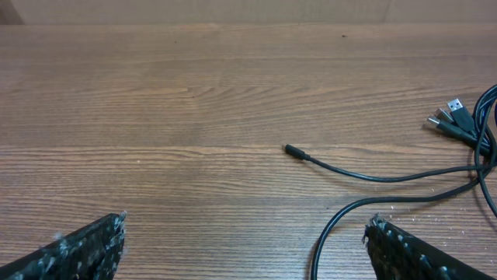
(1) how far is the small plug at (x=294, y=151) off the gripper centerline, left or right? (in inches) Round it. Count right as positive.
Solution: +2
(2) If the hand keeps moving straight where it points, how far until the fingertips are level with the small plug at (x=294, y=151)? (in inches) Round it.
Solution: 7
